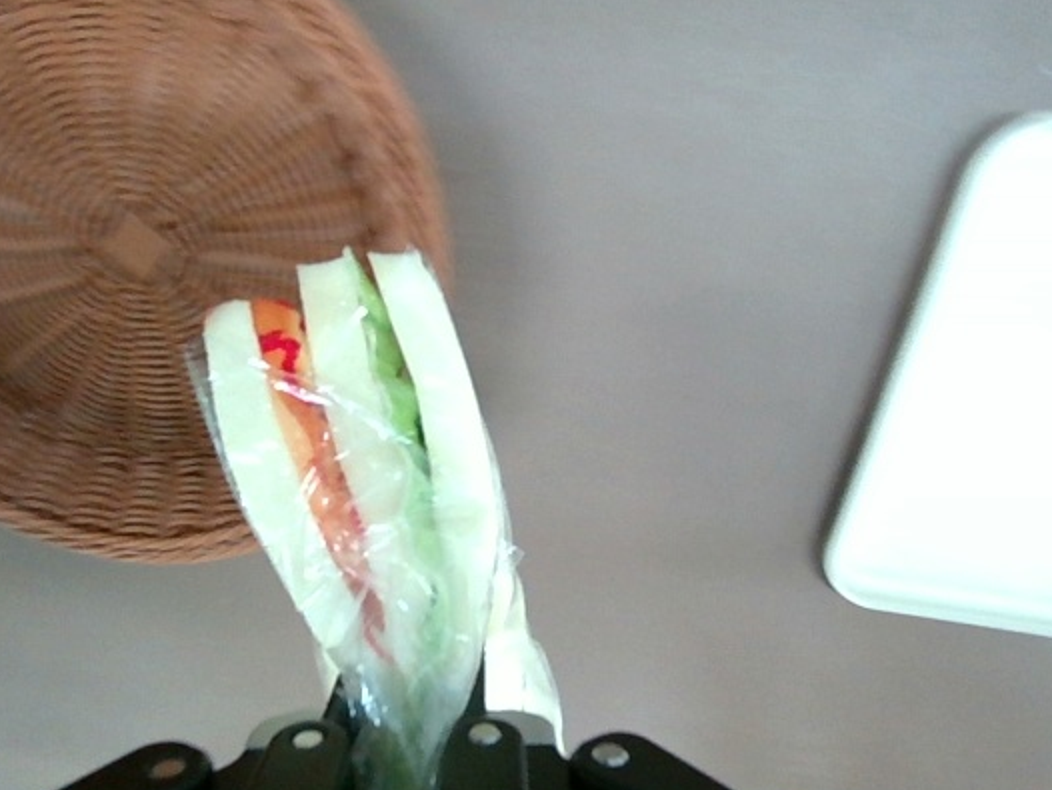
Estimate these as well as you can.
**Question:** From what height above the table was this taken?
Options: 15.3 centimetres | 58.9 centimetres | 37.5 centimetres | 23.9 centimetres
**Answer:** 37.5 centimetres

